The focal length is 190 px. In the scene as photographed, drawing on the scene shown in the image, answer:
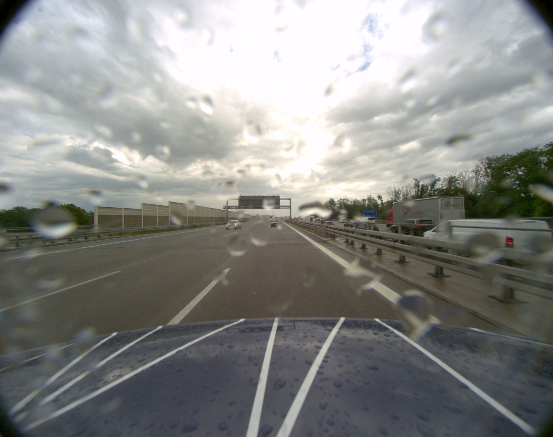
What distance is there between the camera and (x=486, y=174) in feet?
161

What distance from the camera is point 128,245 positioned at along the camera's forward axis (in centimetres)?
1432

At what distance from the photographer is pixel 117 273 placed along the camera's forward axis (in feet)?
21.1

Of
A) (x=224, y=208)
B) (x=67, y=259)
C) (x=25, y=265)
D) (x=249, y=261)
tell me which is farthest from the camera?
(x=224, y=208)

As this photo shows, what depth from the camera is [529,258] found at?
7706 mm

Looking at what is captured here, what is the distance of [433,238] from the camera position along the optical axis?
38.0 feet

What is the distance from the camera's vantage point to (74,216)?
161ft

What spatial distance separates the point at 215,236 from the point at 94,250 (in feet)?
29.2

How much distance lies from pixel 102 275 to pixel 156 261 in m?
2.03

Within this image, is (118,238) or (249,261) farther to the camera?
(118,238)

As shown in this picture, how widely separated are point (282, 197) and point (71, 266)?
241ft

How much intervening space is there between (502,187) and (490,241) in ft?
196

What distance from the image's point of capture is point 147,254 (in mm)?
9834

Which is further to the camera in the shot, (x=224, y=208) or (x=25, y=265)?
(x=224, y=208)

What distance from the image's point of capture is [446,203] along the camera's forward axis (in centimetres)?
1944

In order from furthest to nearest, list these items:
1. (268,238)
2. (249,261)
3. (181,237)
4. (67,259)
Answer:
(181,237), (268,238), (67,259), (249,261)

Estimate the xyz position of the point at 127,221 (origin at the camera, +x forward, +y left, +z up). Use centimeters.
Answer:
(2839, 2193, -15)

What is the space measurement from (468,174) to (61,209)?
118 meters

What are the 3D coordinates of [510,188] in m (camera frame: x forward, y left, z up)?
(42.18, -50.67, 6.97)

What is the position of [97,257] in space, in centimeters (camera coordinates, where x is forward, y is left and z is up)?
(956, 888, -180)

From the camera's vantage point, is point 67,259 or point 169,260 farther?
point 67,259

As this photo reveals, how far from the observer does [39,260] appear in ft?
30.9

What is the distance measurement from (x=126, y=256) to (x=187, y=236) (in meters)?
11.0
